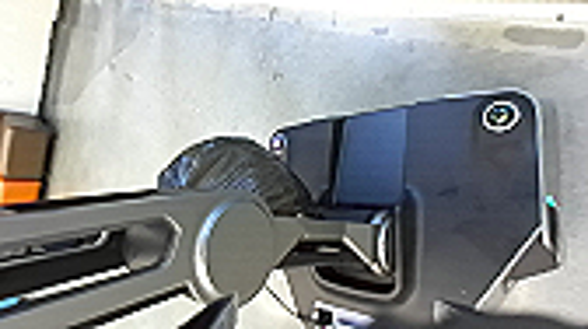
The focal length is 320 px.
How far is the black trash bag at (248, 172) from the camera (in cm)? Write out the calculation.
True size ~ 24.5 cm
Opposite edges: (177, 157), (304, 185)
Size in the image = sqrt((304 - 177)**2 + (185 - 157)**2) = 130 px
Distance = focal length * true size / size in the image = 320 * 24.5 / 130 = 60.3 cm
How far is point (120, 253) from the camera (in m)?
0.320
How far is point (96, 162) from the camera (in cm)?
246.9
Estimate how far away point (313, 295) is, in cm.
76.0
